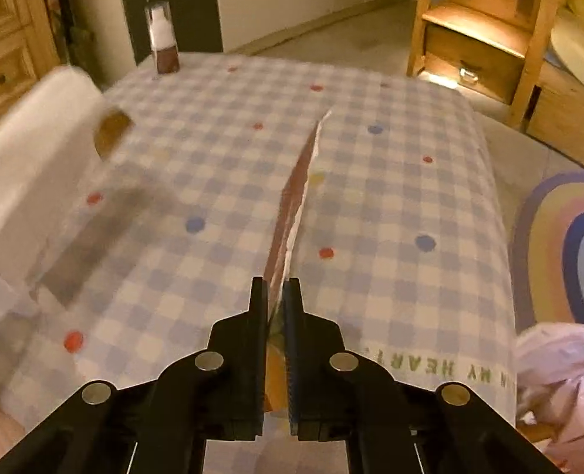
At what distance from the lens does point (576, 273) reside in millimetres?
692

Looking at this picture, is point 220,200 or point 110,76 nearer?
point 220,200

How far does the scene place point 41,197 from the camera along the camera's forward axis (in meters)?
0.158

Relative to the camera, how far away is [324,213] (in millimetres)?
257

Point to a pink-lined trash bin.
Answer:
[576,396]

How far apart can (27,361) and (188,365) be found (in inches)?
7.00

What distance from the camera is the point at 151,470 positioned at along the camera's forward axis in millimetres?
49

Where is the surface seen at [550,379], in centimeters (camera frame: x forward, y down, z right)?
(38.8, 21.1, 36.7)

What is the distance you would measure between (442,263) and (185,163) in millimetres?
217

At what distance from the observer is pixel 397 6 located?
77.87 inches

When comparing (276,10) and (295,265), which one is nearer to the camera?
(295,265)

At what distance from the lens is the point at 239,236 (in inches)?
9.57

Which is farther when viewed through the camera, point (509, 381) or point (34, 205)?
point (509, 381)

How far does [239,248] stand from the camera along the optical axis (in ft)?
0.776

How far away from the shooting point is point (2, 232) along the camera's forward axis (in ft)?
0.459

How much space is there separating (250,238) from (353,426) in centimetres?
18.4

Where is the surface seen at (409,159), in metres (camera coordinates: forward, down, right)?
(0.297, -0.065, 0.102)

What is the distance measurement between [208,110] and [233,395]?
32.6 centimetres
